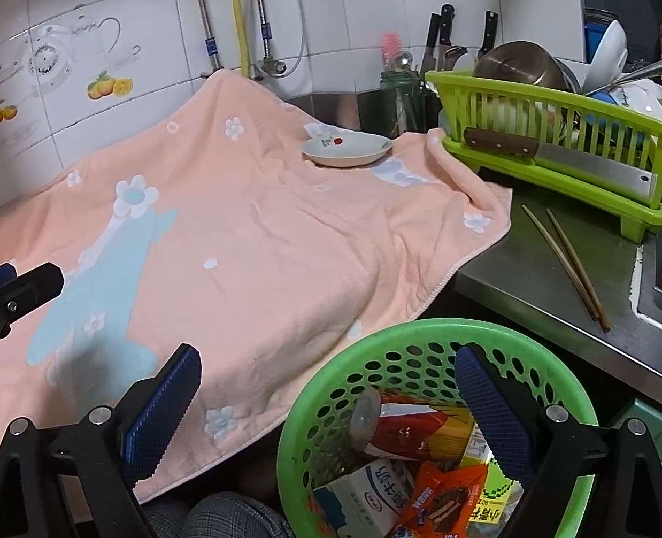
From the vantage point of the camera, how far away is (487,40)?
22.02 inches

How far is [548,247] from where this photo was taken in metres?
0.342

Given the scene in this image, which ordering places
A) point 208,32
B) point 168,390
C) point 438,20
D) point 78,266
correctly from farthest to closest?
point 438,20 → point 208,32 → point 78,266 → point 168,390

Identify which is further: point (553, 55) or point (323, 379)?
point (553, 55)

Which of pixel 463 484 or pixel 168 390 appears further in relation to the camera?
pixel 463 484

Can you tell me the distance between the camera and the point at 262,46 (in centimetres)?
63.2

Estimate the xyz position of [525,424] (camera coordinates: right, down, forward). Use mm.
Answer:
(50, 41, 67)

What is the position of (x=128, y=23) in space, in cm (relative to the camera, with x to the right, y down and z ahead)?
(-41.4, -49.7, 43.2)

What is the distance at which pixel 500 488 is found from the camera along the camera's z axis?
0.673ft

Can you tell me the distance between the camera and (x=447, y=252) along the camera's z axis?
345mm

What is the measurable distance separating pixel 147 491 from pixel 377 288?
0.330 meters

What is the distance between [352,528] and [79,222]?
663mm

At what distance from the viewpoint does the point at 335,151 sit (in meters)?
0.660

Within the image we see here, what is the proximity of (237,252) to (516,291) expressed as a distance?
0.325 m

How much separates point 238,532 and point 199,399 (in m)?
0.159

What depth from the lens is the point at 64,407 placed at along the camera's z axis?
22.4 centimetres

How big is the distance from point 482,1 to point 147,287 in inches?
34.49

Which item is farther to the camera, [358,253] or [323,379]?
[358,253]

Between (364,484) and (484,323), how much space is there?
7.55 inches

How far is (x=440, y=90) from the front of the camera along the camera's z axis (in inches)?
17.79

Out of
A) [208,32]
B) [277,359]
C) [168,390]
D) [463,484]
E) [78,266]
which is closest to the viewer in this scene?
[168,390]

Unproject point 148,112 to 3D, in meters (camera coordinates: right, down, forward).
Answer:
(-0.384, -0.328, 0.560)

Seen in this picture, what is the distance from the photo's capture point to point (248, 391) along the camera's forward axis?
290mm
